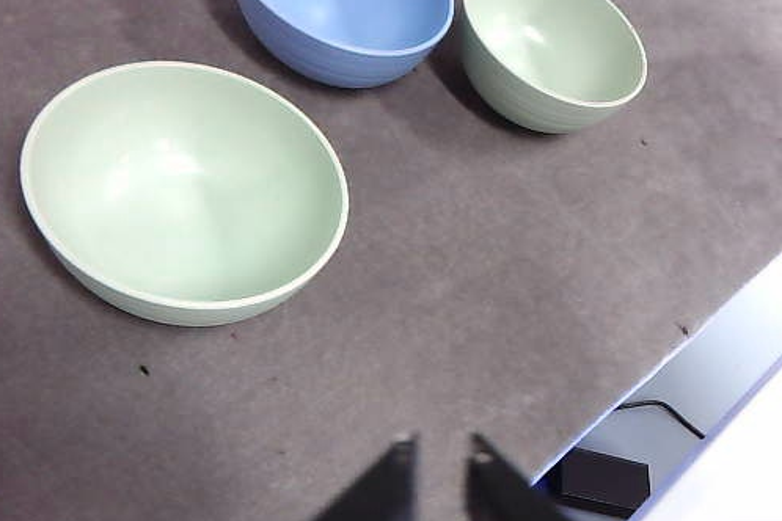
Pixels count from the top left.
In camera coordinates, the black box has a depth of 128.9 cm.
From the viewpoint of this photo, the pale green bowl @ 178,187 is 36.9 cm away.
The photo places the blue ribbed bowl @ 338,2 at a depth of 49.0 cm.
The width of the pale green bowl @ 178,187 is 13.5 cm.
